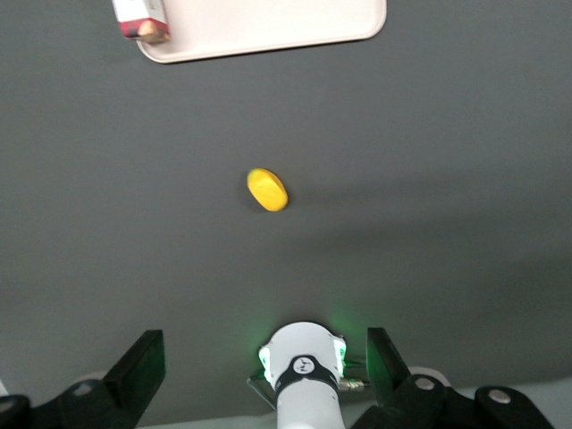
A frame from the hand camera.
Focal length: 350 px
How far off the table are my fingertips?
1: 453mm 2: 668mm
1
